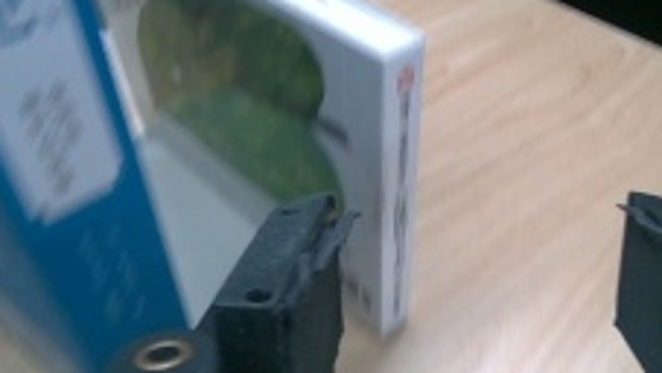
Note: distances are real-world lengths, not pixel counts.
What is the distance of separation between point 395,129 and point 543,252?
0.134 m

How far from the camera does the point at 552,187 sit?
31.5 cm

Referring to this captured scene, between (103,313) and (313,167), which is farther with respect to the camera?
(313,167)

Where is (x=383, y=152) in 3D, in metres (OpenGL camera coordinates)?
(0.016, 0.010, -0.188)

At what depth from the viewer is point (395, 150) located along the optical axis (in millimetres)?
190

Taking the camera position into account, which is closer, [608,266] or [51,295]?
[51,295]

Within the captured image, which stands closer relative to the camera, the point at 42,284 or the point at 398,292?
the point at 42,284

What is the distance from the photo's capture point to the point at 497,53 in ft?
1.357

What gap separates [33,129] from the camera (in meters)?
0.122

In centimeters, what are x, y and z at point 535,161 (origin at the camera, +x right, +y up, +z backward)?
(11.0, 1.3, -33.0)

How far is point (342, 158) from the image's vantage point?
0.206 meters

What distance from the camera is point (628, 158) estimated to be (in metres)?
0.332

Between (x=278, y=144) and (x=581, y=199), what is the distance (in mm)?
164

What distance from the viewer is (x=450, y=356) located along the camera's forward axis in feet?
0.799

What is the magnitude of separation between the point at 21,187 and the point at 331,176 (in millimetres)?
109

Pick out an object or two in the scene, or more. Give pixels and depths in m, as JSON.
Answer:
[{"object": "white book", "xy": [278, 135], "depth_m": 0.234}]

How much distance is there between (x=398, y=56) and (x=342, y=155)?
45 mm

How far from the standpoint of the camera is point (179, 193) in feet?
1.021
